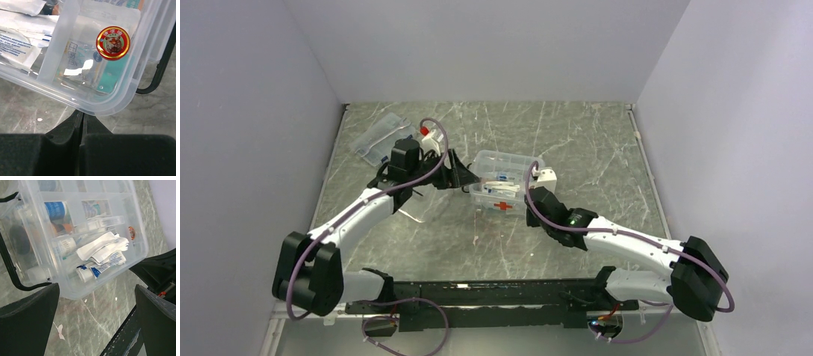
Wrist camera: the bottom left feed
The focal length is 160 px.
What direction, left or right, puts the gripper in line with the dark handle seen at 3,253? left
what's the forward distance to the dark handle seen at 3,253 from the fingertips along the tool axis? 0.042 m
